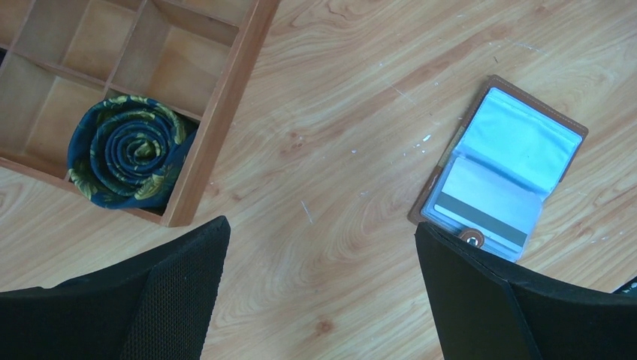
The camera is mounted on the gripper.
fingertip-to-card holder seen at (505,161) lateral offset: 6 in to the right.
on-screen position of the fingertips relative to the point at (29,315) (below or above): Above.
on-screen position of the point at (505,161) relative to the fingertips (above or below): Above.
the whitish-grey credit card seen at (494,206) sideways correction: 6 in to the right.
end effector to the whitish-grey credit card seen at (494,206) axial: 4 in.
